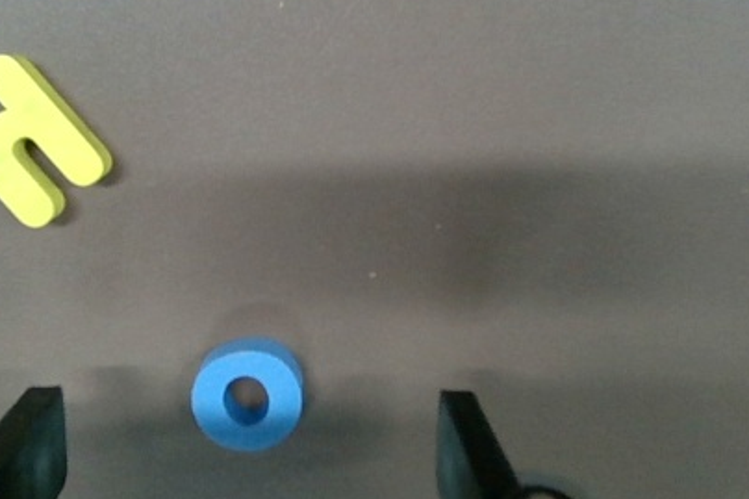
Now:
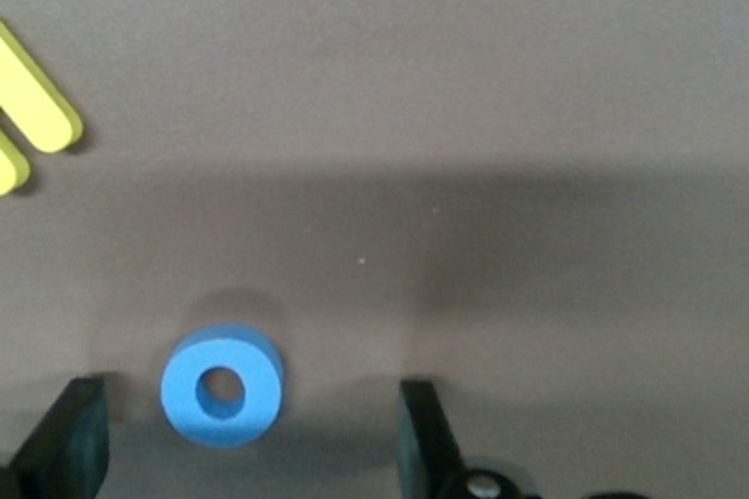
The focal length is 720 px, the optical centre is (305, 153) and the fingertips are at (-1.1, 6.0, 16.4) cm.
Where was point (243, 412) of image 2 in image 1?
[268, 417]
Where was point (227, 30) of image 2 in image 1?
[241, 68]
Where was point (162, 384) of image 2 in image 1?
[192, 395]
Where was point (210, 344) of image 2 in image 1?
[235, 356]
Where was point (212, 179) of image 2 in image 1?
[232, 204]
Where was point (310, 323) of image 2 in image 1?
[327, 332]
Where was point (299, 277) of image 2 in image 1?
[315, 290]
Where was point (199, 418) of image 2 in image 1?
[227, 424]
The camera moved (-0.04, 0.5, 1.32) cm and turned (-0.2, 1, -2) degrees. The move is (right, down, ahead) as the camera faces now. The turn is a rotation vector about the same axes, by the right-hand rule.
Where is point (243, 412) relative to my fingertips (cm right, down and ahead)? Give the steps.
Same point in image 1: (268, 417)
Lens distortion: small
Without the rotation = (268, 417) rotated by (0.2, -1, 2) degrees = (246, 413)
Shift in x = 246 - 243 = 3 px, too small to triangulate
Depth ≈ 14.8 cm
Right of the camera = (x - centre x) * depth / focal length = (243 - 305) * 14.8 / 720 = -1.3 cm
Down from the camera = (y - centre y) * depth / focal length = (412 - 153) * 14.8 / 720 = 5.3 cm
From the fingertips = (right, down, depth) - fingertips = (-1.3, 5.3, 14.8) - (-1.1, 6.0, 16.4) = (-0.2, -0.7, -1.6) cm
Between the fingers? yes
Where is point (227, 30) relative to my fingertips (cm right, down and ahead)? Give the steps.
Same point in image 1: (241, 68)
Lens distortion: small
Without the rotation = (241, 68) rotated by (0.2, -1, 2) degrees = (231, 63)
Shift in y = 63 - 30 = 33 px
Pixels from centre = 63 - 153 = -90 px
Depth = (focal length * move down - pixels from centre * move ahead) / shift = (720 * 0.5 - (-90) * 1.32) / 33 = (360 - (-118.8)) / 33 = 478.8 / 33 = 14.5 cm
Right of the camera = (x - centre x) * depth / focal length = (227 - 305) * 14.5 / 720 = -1.6 cm
Down from the camera = (y - centre y) * depth / focal length = (30 - 153) * 14.5 / 720 = -2.5 cm
From the fingertips = (right, down, depth) - fingertips = (-1.6, -2.5, 14.5) - (-1.1, 6.0, 16.4) = (-0.5, -8.5, -1.9) cm
Between the fingers? no
